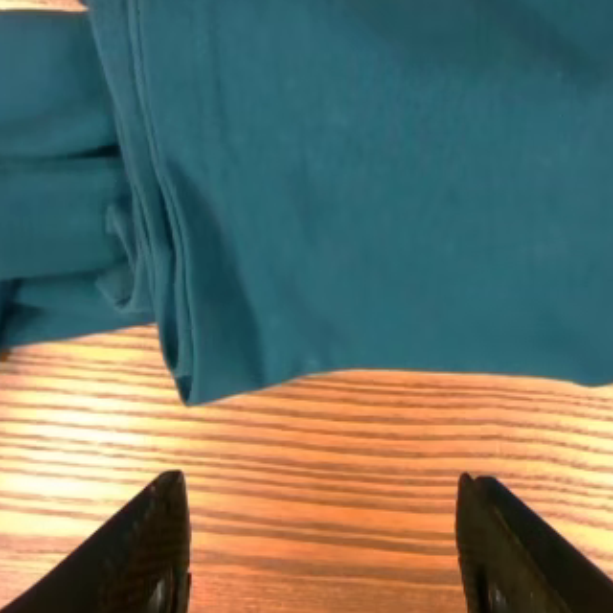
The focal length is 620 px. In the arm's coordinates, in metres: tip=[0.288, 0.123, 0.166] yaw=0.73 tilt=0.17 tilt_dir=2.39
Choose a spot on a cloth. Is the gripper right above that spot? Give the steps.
Cloth: pixel (311, 159)
Going straight down, the gripper lands at: (345, 268)
Error right in the image ≈ -0.011 m
Error up in the image ≈ 0.041 m
Image right, in the arm's axes = (cos(yaw), sin(yaw)) = (cos(0.73), sin(0.73)) = (0.745, 0.667)
Image up, in the arm's axes = (-sin(yaw), cos(yaw)) = (-0.667, 0.745)
Move = error right × image right + error up × image up = -0.011 × (0.745, 0.667) + 0.041 × (-0.667, 0.745) = (-0.036, 0.023) m
Target = tip + move = (0.288, 0.123) + (-0.036, 0.023) = (0.252, 0.146) m
Length of the move = √((-0.036)² + 0.023²) = 0.043 m
Lined up (within 0.02 m)? 0.043 ≥ 0.02, so no
